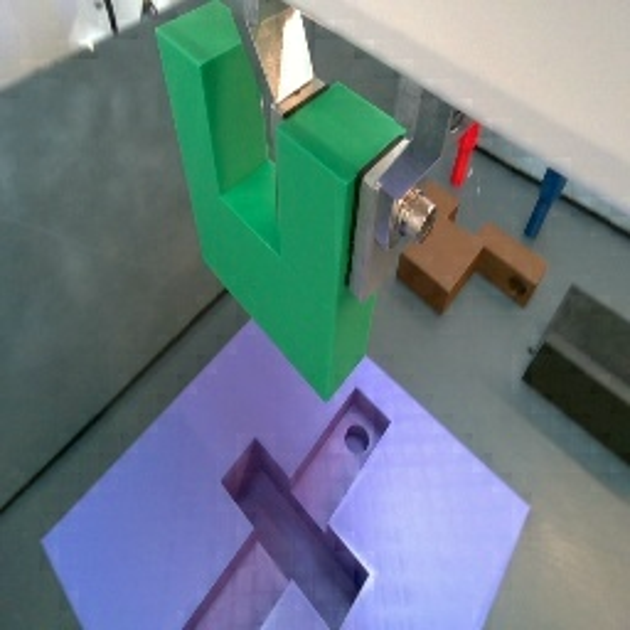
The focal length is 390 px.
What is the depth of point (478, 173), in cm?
52.1
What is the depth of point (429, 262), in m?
0.399
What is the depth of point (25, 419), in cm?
31.0
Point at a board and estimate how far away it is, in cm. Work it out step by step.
Pixel: (173, 518)
Edge pixels: (104, 476), (495, 476)
Size in pixels = 495 - 104 = 391 px
Real size ≈ 27.3 cm
Depth = focal length * real size / size in pixels = 390 * 27.3 / 391 = 27.2 cm
